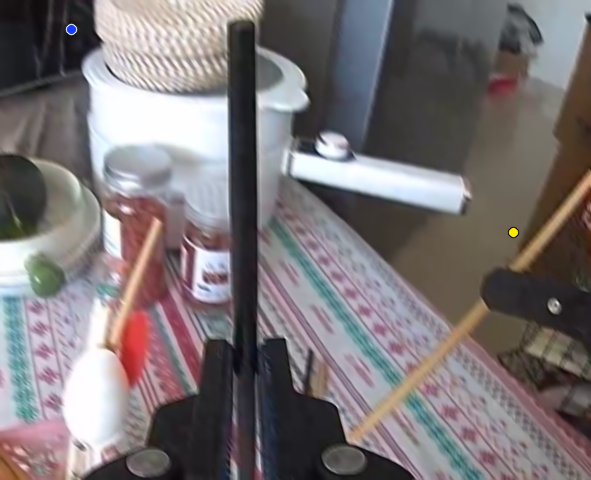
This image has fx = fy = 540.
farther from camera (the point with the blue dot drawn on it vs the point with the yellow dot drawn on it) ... point with the yellow dot drawn on it
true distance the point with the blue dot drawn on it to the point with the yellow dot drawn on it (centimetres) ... 121.7
